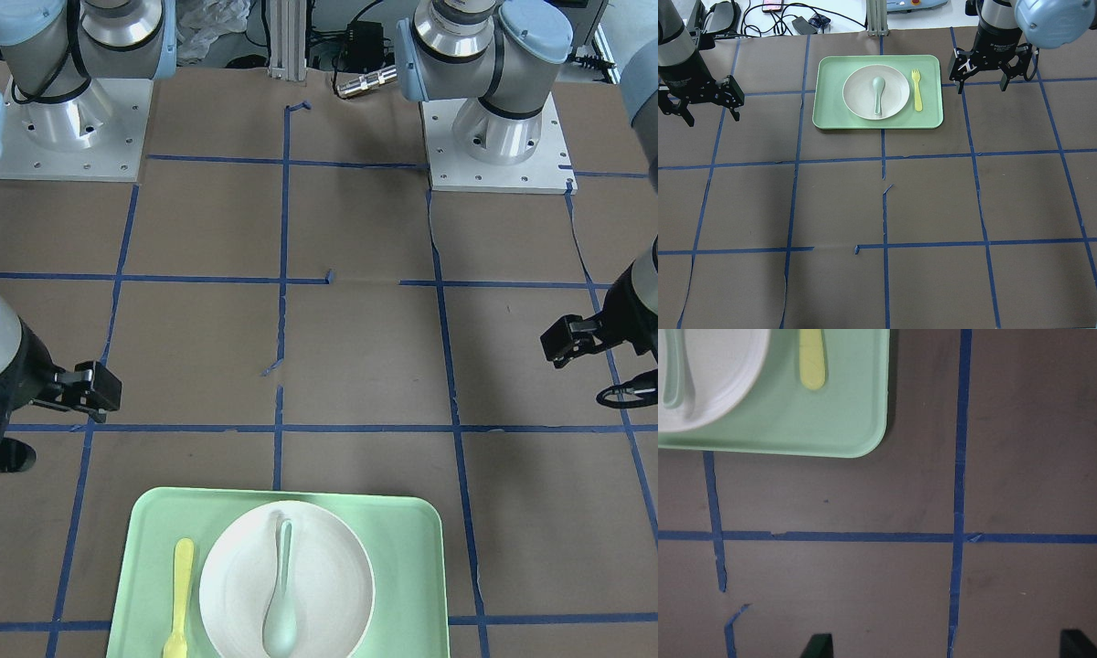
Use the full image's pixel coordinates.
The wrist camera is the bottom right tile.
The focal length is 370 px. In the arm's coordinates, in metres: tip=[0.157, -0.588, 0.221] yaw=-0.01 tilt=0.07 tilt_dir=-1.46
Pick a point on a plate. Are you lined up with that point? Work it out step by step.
Plate: pixel (714, 360)
Going straight down, the gripper lands at: (927, 525)
Gap right in the picture ≈ -0.189 m
Gap up in the picture ≈ 0.160 m
Picture right, in the arm's axes = (cos(yaw), sin(yaw)) = (cos(-0.01), sin(-0.01)) = (1.000, -0.010)
Picture up, in the arm's axes = (-sin(yaw), cos(yaw)) = (0.010, 1.000)
Move = gap right * picture right + gap up * picture up = -0.189 * (1.000, -0.010) + 0.160 * (0.010, 1.000) = (-0.187, 0.162) m
New position = tip + move = (0.157, -0.588) + (-0.187, 0.162) = (-0.030, -0.426) m
Distance to move = sqrt((-0.187)^2 + 0.162^2) = 0.247 m
Lined up (within 0.02 m)? 0.247 >= 0.02, so no
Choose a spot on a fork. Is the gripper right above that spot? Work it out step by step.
Fork: pixel (809, 353)
Going straight down, the gripper lands at: (927, 525)
Gap right in the picture ≈ -0.104 m
Gap up in the picture ≈ 0.164 m
Picture right, in the arm's axes = (cos(yaw), sin(yaw)) = (cos(-0.01), sin(-0.01)) = (1.000, -0.010)
Picture up, in the arm's axes = (-sin(yaw), cos(yaw)) = (0.010, 1.000)
Move = gap right * picture right + gap up * picture up = -0.104 * (1.000, -0.010) + 0.164 * (0.010, 1.000) = (-0.102, 0.165) m
New position = tip + move = (0.157, -0.588) + (-0.102, 0.165) = (0.055, -0.423) m
Distance to move = sqrt((-0.102)^2 + 0.165^2) = 0.194 m
Lined up (within 0.02 m)? 0.194 >= 0.02, so no
